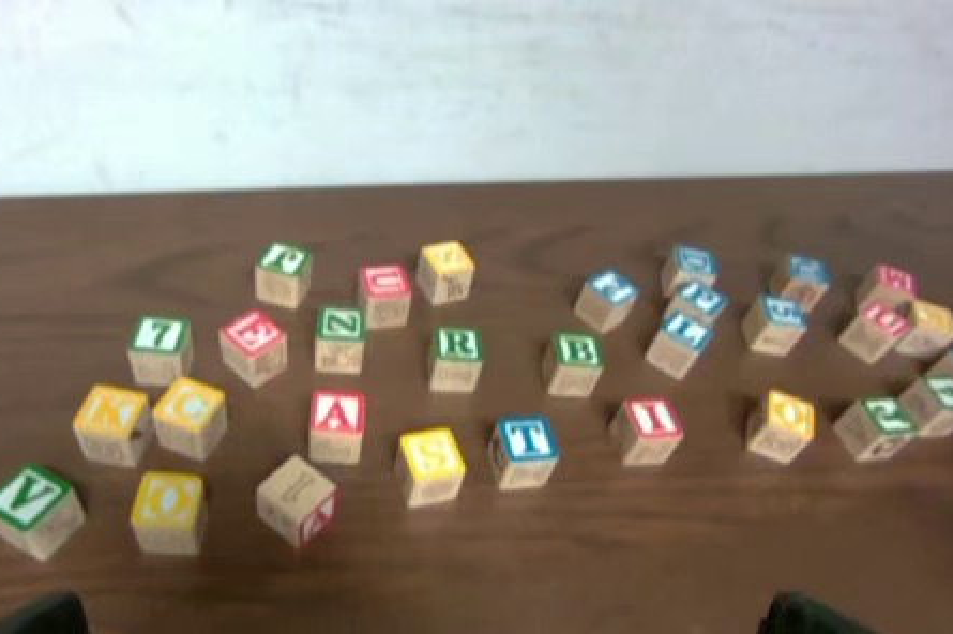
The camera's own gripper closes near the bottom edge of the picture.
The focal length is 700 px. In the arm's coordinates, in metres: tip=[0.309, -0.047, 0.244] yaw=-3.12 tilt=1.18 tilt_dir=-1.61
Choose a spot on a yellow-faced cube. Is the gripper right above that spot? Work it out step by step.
Yellow-faced cube: at (168, 506)
Where the gripper would land: below the picture
Error right in the picture ≈ -0.092 m
Error up in the picture ≈ 0.143 m
Picture right, in the arm's axes = (cos(yaw), sin(yaw)) = (cos(-3.12), sin(-3.12)) = (-1.000, -0.022)
Picture up, in the arm's axes = (-sin(yaw), cos(yaw)) = (0.022, -1.000)
Move = error right × picture right + error up × picture up = -0.092 × (-1.000, -0.022) + 0.143 × (0.022, -1.000) = (0.095, -0.141) m
Goal = tip + move = (0.309, -0.047) + (0.095, -0.141) = (0.404, -0.188) m
Length of the move = √(0.095² + (-0.141)²) = 0.170 m
Lined up (within 0.02 m)? 0.170 ≥ 0.02, so no
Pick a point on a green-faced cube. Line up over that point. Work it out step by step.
Green-faced cube: at (459, 343)
Where the gripper would land: below the picture
Error right in the picture ≈ 0.057 m
Error up in the picture ≈ 0.273 m
Picture right, in the arm's axes = (cos(yaw), sin(yaw)) = (cos(-3.12), sin(-3.12)) = (-1.000, -0.022)
Picture up, in the arm's axes = (-sin(yaw), cos(yaw)) = (0.022, -1.000)
Move = error right × picture right + error up × picture up = 0.057 × (-1.000, -0.022) + 0.273 × (0.022, -1.000) = (-0.051, -0.274) m
Goal = tip + move = (0.309, -0.047) + (-0.051, -0.274) = (0.258, -0.321) m
Length of the move = √((-0.051)² + (-0.274)²) = 0.279 m
Already lined up (within 0.02 m)? 0.279 ≥ 0.02, so no
